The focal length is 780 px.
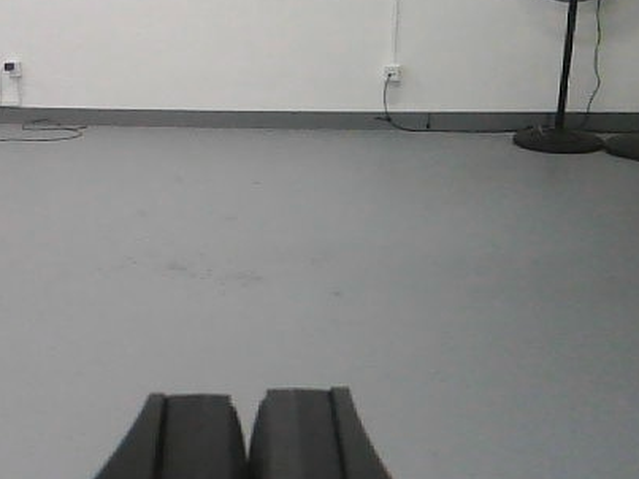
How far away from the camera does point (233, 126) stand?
4244 millimetres

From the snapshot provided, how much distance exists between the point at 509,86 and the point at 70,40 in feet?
7.618

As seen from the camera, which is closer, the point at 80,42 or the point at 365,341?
the point at 365,341

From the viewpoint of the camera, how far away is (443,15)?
3.997 meters

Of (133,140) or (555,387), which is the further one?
(133,140)

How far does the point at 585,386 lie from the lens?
6.114 ft

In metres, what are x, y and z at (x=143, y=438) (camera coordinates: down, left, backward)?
(0.031, 0.028, -0.121)

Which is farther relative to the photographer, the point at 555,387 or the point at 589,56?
the point at 589,56

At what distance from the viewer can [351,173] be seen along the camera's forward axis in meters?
3.431

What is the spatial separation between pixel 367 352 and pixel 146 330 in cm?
58.6

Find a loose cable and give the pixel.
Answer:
[38,127]

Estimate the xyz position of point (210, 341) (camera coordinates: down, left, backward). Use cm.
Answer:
(26.6, 28.3, -200.5)

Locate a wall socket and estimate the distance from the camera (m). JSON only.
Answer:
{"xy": [8, 65], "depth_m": 4.181}

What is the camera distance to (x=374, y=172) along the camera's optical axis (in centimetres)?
346.0

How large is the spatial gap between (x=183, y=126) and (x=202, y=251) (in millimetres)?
1839

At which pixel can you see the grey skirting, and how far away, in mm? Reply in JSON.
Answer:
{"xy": [232, 116], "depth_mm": 4234}

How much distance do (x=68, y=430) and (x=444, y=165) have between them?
91.47 inches

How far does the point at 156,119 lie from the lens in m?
4.266

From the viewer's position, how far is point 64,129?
419.3 cm

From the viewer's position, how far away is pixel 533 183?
3.327 metres
